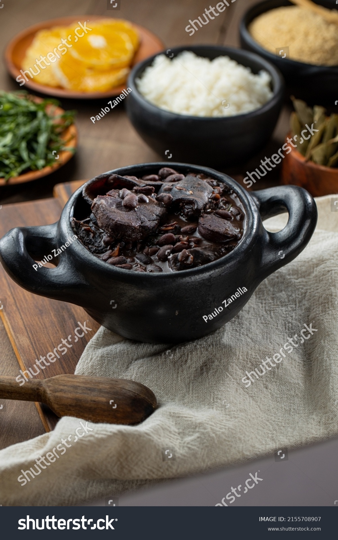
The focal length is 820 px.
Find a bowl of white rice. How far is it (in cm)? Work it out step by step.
Position in the image: (205, 104)
Opposite edges: (126, 102), (281, 105)
Apparent size = √((281 − 126)² + (105 − 102)²) = 155 px
Actual size ≈ 14.6 cm
Distance = focal length × actual size ÷ apparent size = 820 × 14.6 ÷ 155 = 77.2 cm
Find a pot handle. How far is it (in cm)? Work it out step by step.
Position in the image: (293, 228)
Opposite edges: (279, 267), (291, 186)
Apparent size = √((291 − 279)² + (267 − 186)²) = 82 px
Actual size ≈ 5.9 cm
Distance = focal length × actual size ÷ apparent size = 820 × 5.9 ÷ 82 = 59.0 cm
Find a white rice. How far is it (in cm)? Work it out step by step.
Position in the image: (204, 85)
Opposite edges: (136, 80), (272, 91)
Apparent size = √((272 − 136)² + (91 − 80)²) = 136 px
Actual size ≈ 13.1 cm
Distance = focal length × actual size ÷ apparent size = 820 × 13.1 ÷ 136 = 79.0 cm
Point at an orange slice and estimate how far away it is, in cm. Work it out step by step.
Position in the image: (86, 76)
Opposite edges: (53, 72), (125, 81)
Apparent size = √((125 − 53)² + (81 − 72)²) = 73 px
Actual size ≈ 7.8 cm
Distance = focal length × actual size ÷ apparent size = 820 × 7.8 ÷ 73 = 87.6 cm
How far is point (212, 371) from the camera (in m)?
0.585
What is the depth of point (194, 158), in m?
0.761
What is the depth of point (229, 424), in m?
0.555
